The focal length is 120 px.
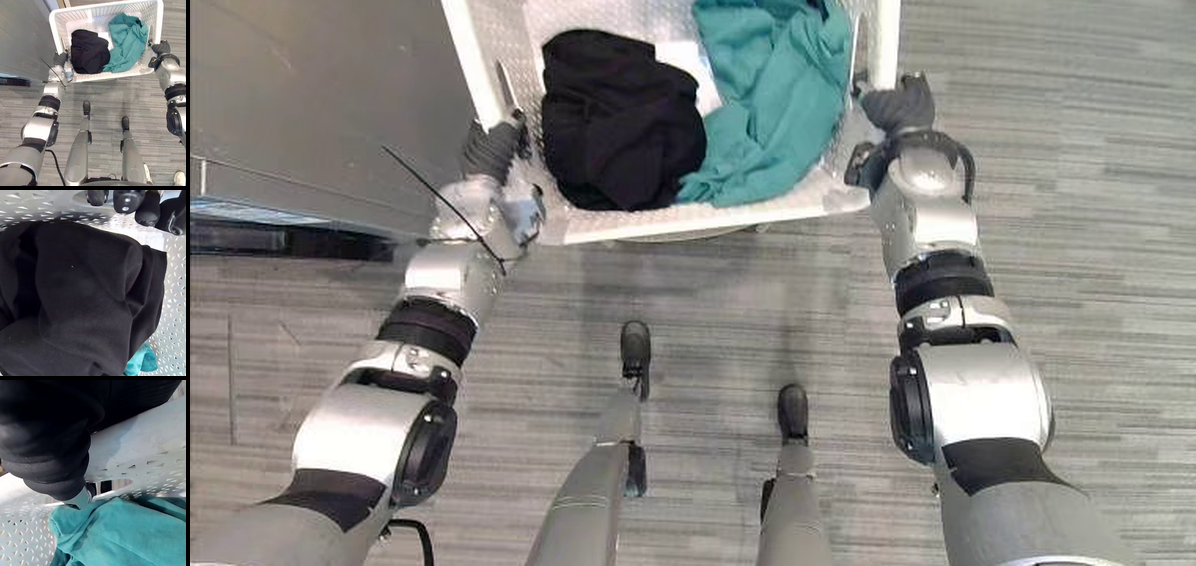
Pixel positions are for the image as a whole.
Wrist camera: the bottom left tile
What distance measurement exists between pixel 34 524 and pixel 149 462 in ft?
0.74

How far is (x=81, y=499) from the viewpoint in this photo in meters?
0.10

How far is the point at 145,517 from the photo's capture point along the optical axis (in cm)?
14.8

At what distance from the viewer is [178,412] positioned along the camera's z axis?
67 millimetres

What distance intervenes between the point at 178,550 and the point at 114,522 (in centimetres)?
7.5

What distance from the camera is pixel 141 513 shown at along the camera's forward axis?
0.15 meters

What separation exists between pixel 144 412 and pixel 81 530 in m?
0.17

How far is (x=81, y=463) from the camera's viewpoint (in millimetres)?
66

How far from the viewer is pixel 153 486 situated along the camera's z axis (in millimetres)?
150

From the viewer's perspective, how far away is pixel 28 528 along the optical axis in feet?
0.68

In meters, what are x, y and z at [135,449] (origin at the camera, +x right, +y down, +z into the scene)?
(0.027, -0.015, 0.077)

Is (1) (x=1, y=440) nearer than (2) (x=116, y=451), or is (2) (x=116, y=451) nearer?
(1) (x=1, y=440)

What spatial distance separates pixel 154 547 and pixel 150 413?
0.437ft

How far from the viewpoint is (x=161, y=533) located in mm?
130

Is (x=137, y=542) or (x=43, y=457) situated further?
(x=137, y=542)

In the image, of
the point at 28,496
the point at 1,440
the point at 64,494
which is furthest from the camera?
the point at 28,496

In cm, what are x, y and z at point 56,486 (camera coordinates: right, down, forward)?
(-2.1, 0.7, 6.6)
